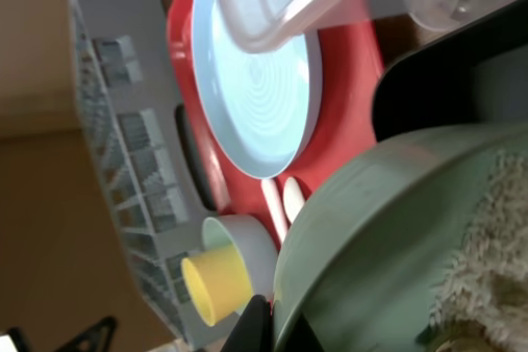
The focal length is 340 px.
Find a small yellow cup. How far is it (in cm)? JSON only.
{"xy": [217, 277], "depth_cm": 32.5}
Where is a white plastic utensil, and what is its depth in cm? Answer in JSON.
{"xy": [293, 196], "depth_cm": 29.6}
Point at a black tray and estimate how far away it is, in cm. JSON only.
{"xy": [518, 68], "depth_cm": 13.5}
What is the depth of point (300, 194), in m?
0.288
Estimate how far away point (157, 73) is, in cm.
42.7
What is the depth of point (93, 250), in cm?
85.8
